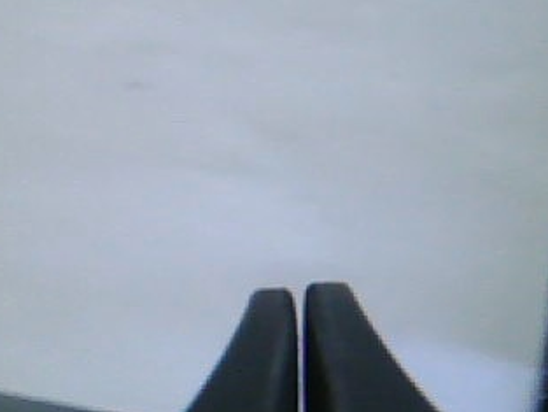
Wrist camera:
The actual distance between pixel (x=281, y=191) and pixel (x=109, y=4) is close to 27.2 cm.
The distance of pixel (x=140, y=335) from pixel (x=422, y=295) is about 37.8 cm.
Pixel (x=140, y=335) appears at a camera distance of 113.8 cm.
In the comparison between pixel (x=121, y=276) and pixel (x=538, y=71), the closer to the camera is pixel (x=538, y=71).
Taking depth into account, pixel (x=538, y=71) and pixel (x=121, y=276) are 56.4 cm apart.
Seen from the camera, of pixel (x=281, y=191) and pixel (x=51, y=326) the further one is pixel (x=51, y=326).
